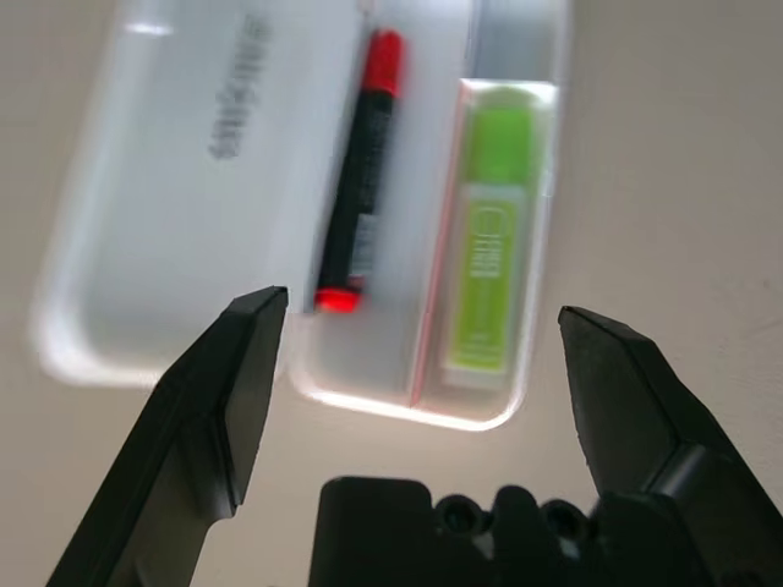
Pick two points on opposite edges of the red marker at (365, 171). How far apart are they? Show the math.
Actual size ≈ 1.6 cm
Edge pixels: (341, 167), (380, 174)
Apparent size = √((380 − 341)² + (174 − 167)²) = 40 px
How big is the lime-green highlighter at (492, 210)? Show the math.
Actual size ≈ 11.4 cm
Edge pixels: (477, 386), (502, 106)
Apparent size = √((502 − 477)² + (386 − 106)²) = 281 px
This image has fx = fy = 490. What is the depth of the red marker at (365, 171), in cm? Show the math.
Depth = focal length × actual size / apparent size = 490 × 1.6 / 40 = 19.6 cm
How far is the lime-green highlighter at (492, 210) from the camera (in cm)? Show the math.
Depth = focal length × actual size / apparent size = 490 × 11.4 / 281 = 19.9 cm
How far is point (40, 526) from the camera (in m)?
0.21
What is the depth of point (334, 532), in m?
0.06
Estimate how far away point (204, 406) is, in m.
0.08
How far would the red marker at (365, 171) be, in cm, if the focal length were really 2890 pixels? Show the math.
Depth = focal length × actual size / apparent size = 2890 × 1.6 / 40 = 115.6 cm
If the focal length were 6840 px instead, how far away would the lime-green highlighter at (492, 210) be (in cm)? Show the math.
Depth = focal length × actual size / apparent size = 6840 × 11.4 / 281 = 277.5 cm
